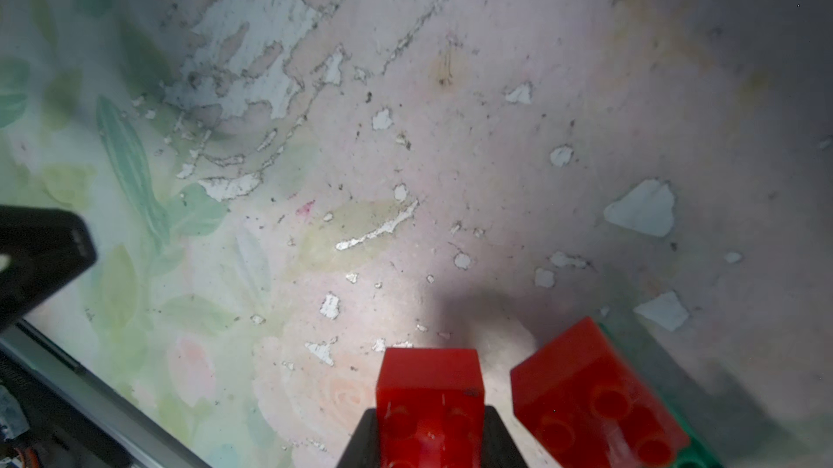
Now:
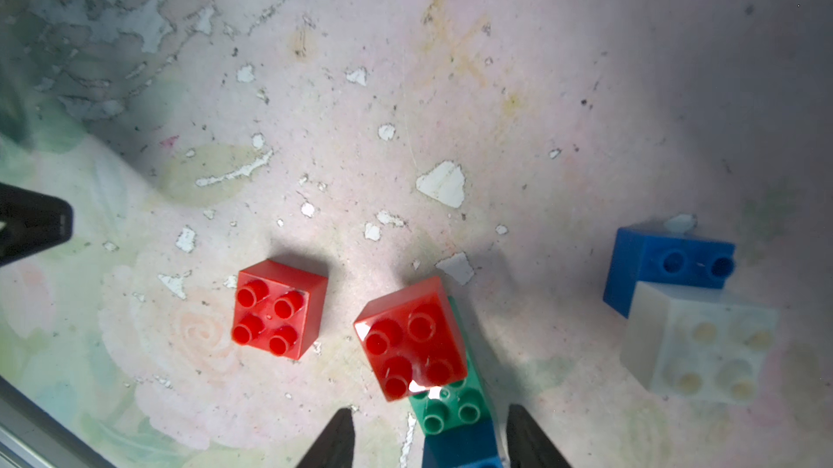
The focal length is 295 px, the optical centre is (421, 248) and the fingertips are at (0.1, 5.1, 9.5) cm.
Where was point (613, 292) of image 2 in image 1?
out of view
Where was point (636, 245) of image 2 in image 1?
out of view
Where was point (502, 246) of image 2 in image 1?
[733, 279]
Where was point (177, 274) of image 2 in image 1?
[323, 341]
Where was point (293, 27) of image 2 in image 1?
[435, 52]
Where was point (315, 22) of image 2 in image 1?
[463, 40]
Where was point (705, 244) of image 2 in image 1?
out of view
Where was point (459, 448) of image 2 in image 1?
out of view
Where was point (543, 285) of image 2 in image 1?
[801, 323]
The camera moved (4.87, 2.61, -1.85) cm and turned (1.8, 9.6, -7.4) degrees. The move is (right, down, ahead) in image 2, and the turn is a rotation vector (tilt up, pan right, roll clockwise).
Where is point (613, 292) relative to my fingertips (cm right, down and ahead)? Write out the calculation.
In image 1: out of view, so can't triangulate
Depth by eye ≈ 12.5 cm
Right of the camera ≈ 8.1 cm
Down from the camera ≈ 1.7 cm
Offset = (right, down, depth) − fingertips = (8.1, 1.7, 12.5) − (0.1, 5.1, 9.5) = (8.0, -3.4, 3.0) cm
Is that point where the fingertips would close? no
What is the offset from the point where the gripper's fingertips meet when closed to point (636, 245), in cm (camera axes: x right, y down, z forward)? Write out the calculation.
In image 1: out of view, so can't triangulate
Depth by eye ≈ 11.2 cm
Right of the camera = (x − centre x) × depth / focal length = (636 − 421) × 11.2 / 295 = 8.2 cm
Down from the camera = (y − centre y) × depth / focal length = (245 − 248) × 11.2 / 295 = -0.1 cm
Offset = (right, down, depth) − fingertips = (8.2, -0.1, 11.2) − (0.1, 5.1, 9.5) = (8.1, -5.2, 1.7) cm
Is that point where the fingertips would close? no
